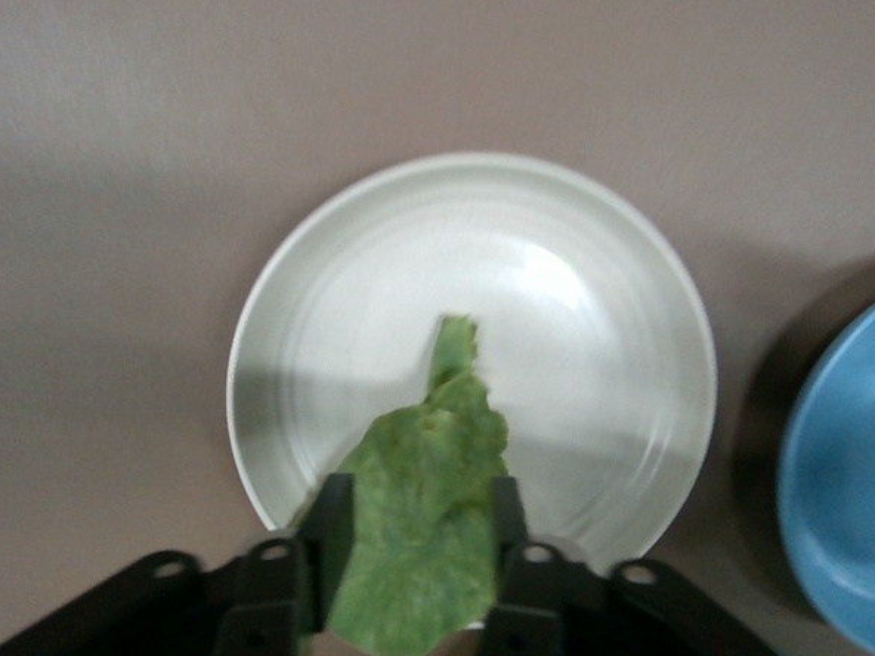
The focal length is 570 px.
Q: The blue plate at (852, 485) left of the gripper? (Y/N)
A: N.
Q: how far do I still have to push forward to be even with the blue plate
Round it. Spell it out.
A: Nine centimetres.
